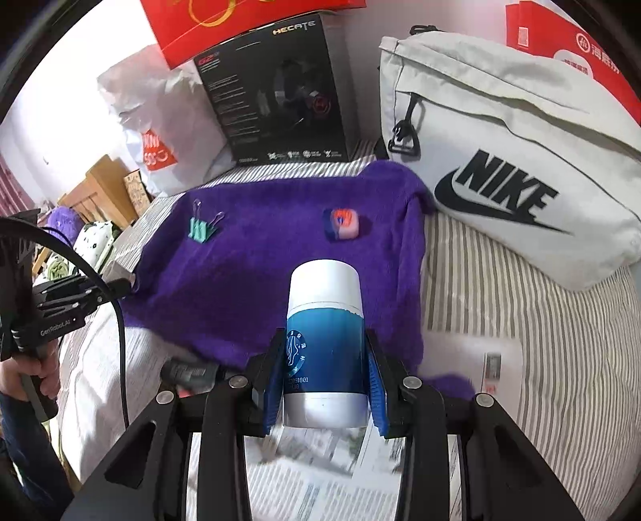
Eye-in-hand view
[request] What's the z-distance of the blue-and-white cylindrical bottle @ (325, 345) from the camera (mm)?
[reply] 91 millimetres
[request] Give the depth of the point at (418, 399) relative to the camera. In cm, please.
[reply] 6.6 centimetres
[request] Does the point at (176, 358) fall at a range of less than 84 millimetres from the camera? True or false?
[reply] False
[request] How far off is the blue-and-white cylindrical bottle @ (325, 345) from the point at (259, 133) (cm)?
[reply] 36.7 centimetres
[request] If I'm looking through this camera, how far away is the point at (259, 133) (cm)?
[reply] 33.8 centimetres
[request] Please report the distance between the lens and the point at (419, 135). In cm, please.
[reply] 19.9 centimetres
